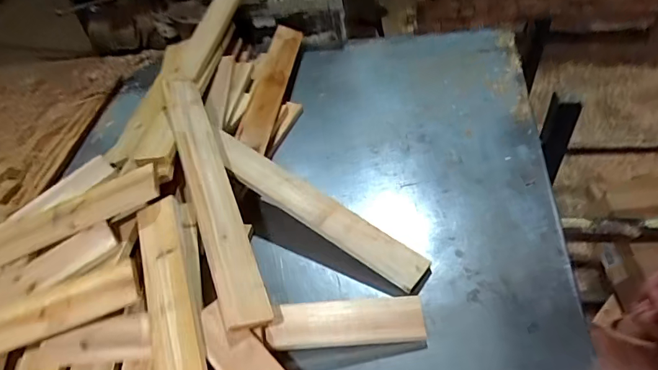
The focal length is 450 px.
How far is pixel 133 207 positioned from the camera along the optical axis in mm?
649

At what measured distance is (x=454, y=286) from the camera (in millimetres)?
615

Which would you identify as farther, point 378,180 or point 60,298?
point 378,180

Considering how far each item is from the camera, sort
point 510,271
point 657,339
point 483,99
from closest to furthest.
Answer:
point 657,339 → point 510,271 → point 483,99

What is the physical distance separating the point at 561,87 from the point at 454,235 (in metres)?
1.320

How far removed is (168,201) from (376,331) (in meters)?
0.346

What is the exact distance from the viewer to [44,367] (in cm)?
56.4

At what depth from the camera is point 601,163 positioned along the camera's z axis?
1.456 metres

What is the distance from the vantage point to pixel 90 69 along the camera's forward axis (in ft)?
3.752

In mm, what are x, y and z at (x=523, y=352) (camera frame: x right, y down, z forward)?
(244, 210, 535)

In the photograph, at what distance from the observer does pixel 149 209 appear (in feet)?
2.121

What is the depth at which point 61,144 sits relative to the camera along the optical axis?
0.961m

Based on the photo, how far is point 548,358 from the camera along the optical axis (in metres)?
0.523

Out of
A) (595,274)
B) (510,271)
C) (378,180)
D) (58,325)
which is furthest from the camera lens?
(595,274)

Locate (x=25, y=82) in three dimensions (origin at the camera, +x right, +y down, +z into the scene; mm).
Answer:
(-745, -246, 1138)

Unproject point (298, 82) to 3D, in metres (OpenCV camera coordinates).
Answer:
(-0.063, -0.213, 0.975)

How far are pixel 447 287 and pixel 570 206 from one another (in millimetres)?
1026

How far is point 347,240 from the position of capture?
25.79 inches

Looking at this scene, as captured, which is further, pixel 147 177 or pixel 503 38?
pixel 503 38

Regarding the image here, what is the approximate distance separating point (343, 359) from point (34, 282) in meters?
0.429

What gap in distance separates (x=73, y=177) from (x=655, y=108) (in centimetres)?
176.0

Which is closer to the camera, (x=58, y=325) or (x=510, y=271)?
(x=58, y=325)

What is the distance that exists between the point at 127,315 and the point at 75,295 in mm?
68
